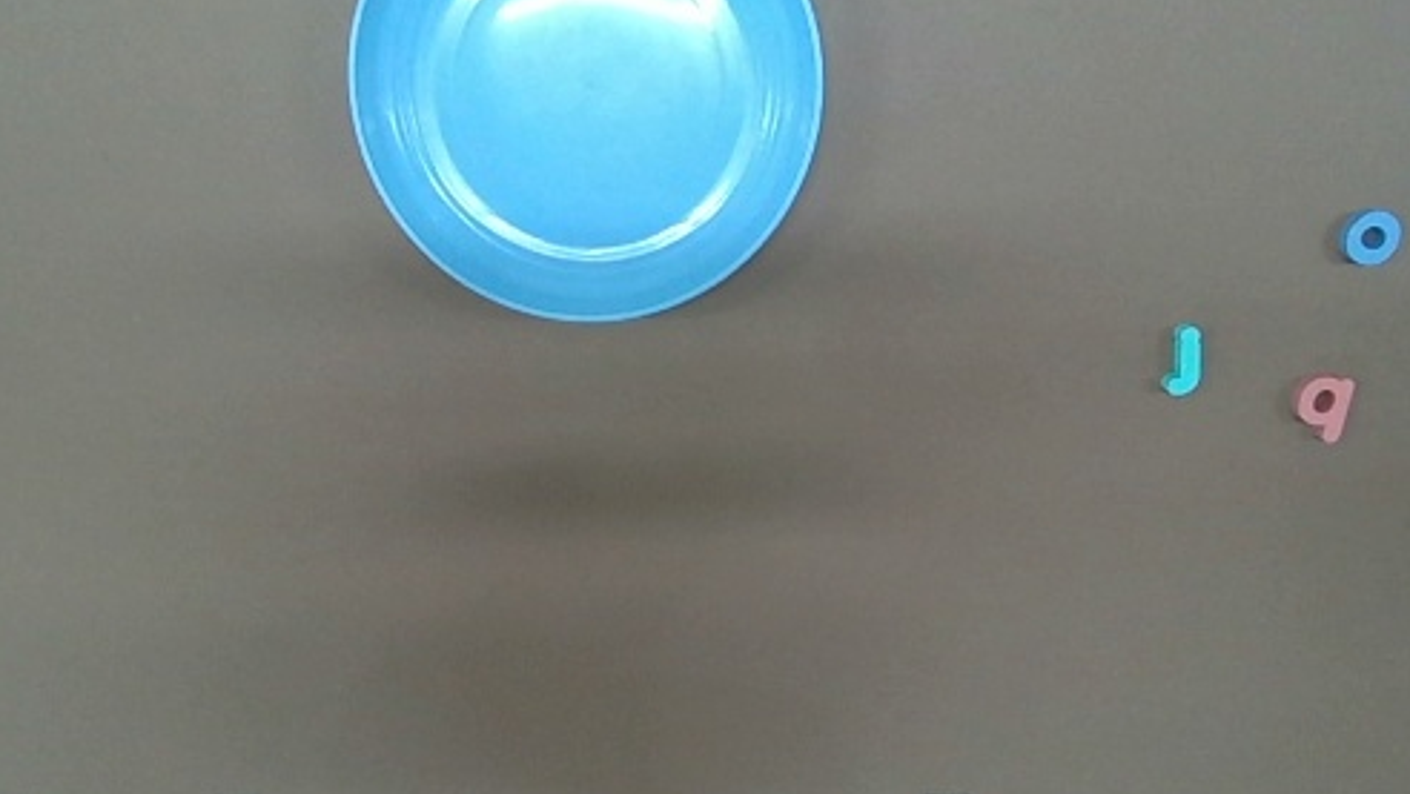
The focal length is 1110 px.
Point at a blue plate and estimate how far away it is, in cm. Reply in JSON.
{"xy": [586, 67], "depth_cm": 48.1}
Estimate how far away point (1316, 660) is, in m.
0.58
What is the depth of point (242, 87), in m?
0.48
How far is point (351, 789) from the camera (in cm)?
59.2
